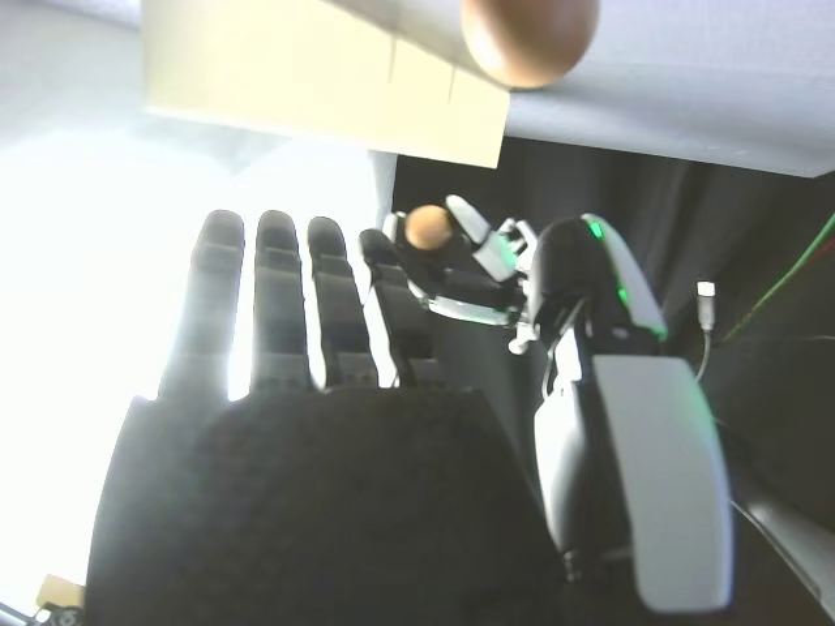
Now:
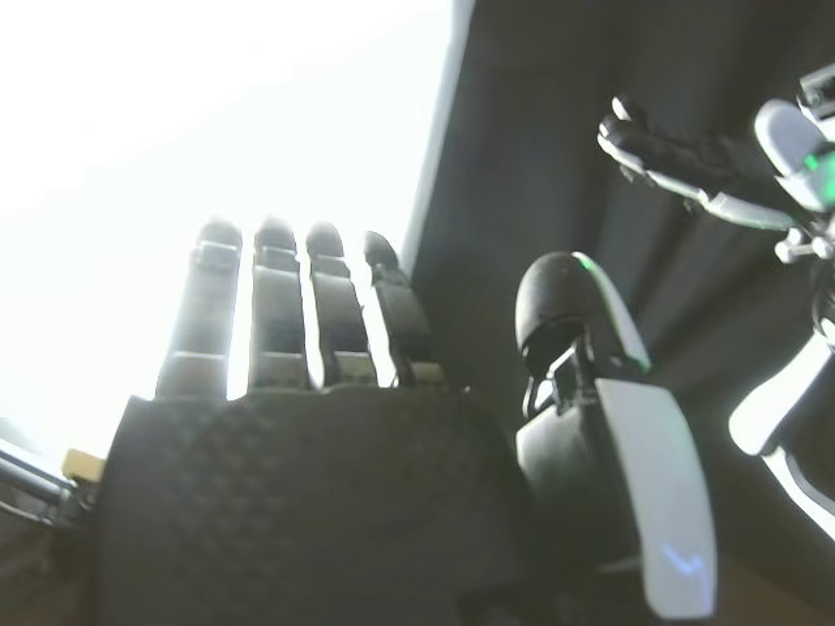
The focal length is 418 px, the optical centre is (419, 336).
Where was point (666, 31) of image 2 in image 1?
[550, 191]
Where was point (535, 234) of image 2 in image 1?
[477, 352]
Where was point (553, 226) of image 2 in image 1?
[491, 344]
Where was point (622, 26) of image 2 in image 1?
[517, 191]
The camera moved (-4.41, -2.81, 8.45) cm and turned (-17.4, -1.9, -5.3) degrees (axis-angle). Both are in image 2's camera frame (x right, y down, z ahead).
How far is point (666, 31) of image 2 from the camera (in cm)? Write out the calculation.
Same point in image 1: (550, 191)
Lens distortion: too large to triangulate
Estimated depth ~ 51.9 cm
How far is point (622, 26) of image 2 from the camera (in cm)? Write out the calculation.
Same point in image 1: (517, 191)
Lens distortion: too large to triangulate
Estimated depth ~ 52.9 cm
